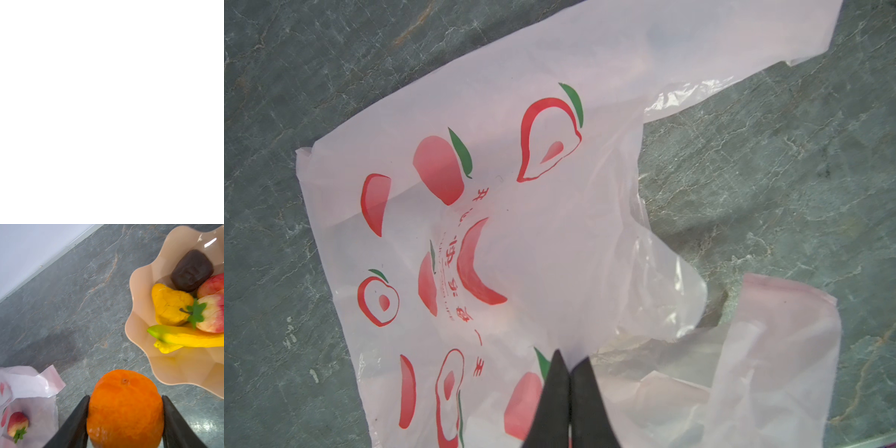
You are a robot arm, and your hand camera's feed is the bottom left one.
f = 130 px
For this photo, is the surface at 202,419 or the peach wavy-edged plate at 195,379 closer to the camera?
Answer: The peach wavy-edged plate at 195,379.
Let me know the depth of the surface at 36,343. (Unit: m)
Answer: 0.465 meters.
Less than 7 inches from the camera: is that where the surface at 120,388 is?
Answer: Yes.
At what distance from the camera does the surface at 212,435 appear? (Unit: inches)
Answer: 8.5 inches.
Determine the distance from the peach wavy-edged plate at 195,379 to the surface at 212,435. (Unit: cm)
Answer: 11.9 centimeters.
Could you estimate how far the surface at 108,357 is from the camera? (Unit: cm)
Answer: 32.6 centimeters.
